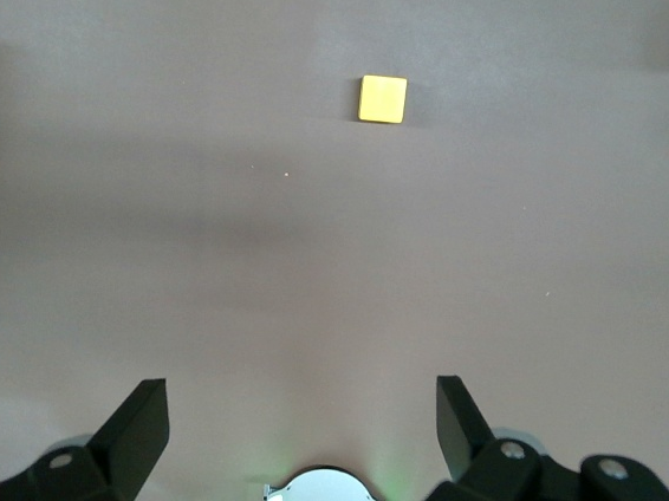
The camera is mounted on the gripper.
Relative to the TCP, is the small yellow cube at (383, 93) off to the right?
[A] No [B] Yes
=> [B] Yes
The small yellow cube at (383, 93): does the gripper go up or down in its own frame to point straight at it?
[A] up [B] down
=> [A] up
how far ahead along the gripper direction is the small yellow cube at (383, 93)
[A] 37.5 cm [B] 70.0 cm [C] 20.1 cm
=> [A] 37.5 cm
